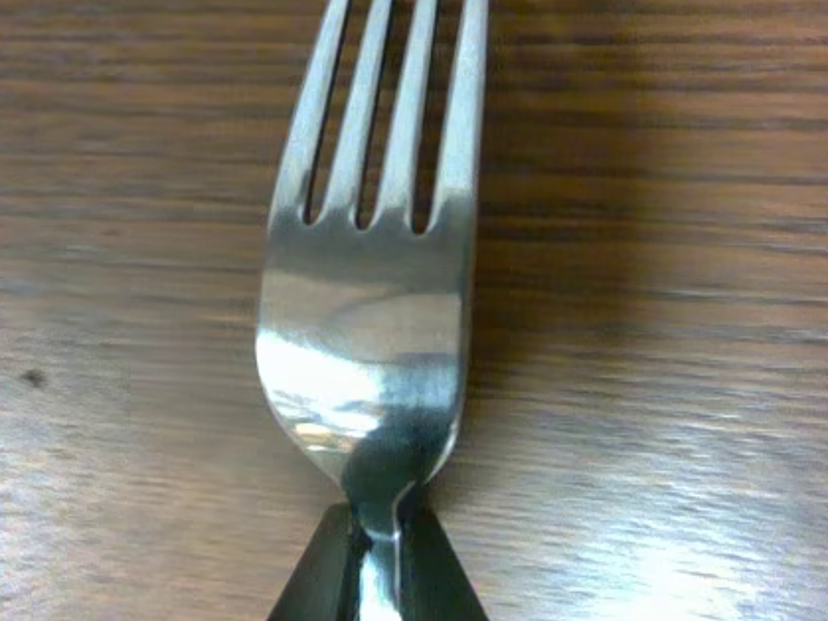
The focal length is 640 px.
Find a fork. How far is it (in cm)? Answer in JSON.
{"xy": [364, 327], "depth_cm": 8.2}
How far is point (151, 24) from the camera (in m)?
0.089
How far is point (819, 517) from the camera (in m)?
0.088
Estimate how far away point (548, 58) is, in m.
0.080
